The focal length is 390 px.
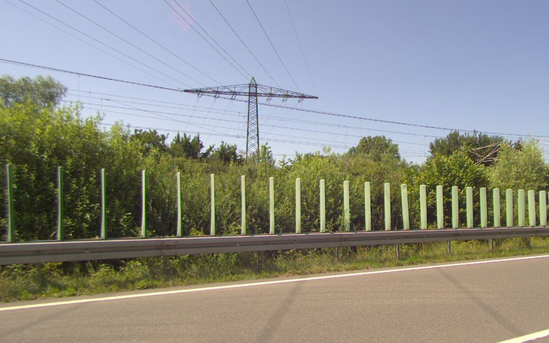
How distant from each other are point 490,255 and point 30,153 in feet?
38.2

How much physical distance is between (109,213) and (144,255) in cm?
240

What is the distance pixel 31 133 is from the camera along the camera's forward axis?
8.80m

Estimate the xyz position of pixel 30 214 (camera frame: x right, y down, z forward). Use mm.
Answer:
(-4882, 845, 8037)

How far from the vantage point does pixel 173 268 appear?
7.43m

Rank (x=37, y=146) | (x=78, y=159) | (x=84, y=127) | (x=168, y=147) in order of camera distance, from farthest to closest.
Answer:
(x=168, y=147), (x=78, y=159), (x=84, y=127), (x=37, y=146)

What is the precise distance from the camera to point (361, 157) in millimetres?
53401

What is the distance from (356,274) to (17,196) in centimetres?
732

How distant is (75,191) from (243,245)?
4200mm

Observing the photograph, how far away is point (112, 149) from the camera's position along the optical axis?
31.4ft

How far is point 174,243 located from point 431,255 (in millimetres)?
6632

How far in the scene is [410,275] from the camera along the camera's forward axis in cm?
738

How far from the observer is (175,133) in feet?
139

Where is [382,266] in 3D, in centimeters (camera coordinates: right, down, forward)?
(240, 203, 833)

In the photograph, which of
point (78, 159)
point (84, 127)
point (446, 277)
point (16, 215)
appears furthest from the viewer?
point (78, 159)

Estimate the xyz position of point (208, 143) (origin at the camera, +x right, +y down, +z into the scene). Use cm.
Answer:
(-707, -285, 4234)

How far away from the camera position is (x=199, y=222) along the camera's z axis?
980cm

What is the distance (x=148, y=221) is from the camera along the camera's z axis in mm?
9407

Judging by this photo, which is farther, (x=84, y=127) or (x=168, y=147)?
(x=168, y=147)

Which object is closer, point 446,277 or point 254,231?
point 446,277

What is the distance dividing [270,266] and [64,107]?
5.80 m

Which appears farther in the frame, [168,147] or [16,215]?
[168,147]

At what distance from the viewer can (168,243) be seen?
7.19 meters
